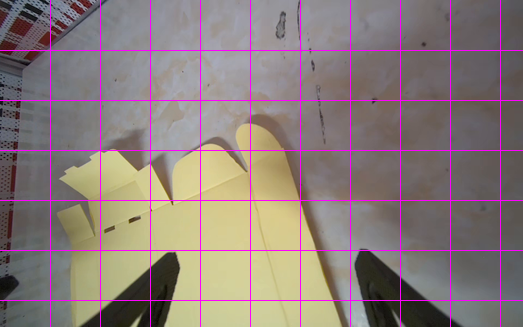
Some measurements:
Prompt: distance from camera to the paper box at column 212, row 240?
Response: approximately 17.5 cm

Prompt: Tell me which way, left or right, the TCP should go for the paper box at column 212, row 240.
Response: left

